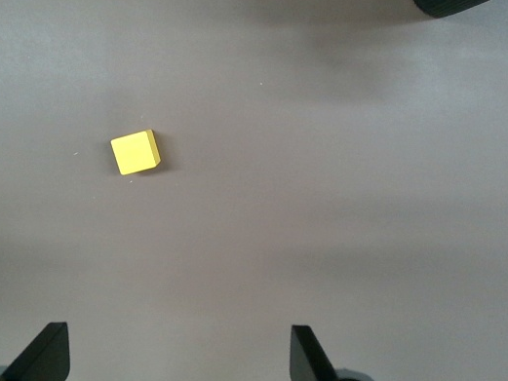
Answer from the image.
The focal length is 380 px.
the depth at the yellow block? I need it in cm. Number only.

50.1

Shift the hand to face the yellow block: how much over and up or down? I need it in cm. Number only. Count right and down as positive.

(-8.3, -8.3)

